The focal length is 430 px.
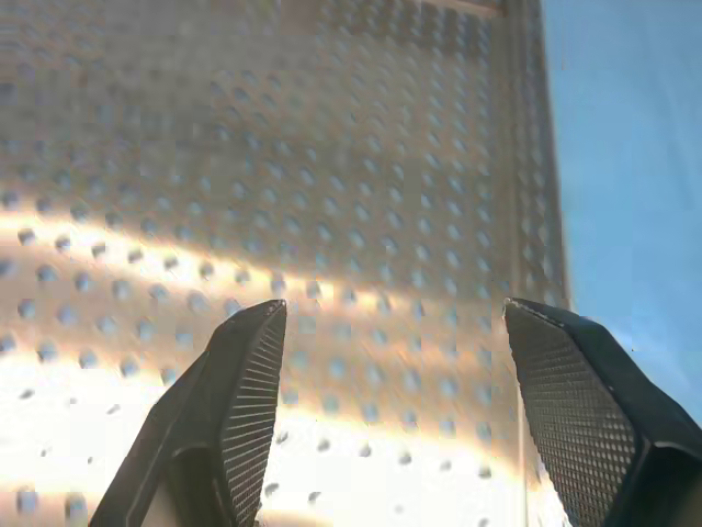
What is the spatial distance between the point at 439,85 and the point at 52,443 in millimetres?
293

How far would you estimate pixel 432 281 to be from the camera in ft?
0.75

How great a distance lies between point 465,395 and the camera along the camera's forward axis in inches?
8.02

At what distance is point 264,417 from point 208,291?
138 mm

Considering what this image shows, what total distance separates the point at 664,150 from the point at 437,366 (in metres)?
0.24

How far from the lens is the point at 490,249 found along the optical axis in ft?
0.80

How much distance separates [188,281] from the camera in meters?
0.21

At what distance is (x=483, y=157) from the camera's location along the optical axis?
0.27 m

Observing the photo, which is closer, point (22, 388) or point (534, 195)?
point (22, 388)

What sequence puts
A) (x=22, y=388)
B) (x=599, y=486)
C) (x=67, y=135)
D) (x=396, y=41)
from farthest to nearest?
1. (x=396, y=41)
2. (x=67, y=135)
3. (x=22, y=388)
4. (x=599, y=486)

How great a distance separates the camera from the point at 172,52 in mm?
271

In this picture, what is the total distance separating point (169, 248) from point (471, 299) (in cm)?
15.6

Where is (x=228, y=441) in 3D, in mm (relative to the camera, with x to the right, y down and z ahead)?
(-17, 26, 62)

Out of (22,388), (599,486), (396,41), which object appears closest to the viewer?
(599,486)

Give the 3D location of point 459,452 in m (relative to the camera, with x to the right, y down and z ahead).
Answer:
(0.051, 0.085, 0.192)

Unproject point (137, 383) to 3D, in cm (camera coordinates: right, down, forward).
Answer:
(-8.8, 5.1, 18.4)

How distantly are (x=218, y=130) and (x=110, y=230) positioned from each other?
83 mm

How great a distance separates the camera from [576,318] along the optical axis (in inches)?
3.13

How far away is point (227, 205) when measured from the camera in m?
0.23

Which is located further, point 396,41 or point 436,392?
point 396,41

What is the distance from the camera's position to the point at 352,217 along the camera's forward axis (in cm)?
23.9

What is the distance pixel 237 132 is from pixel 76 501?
0.19 meters
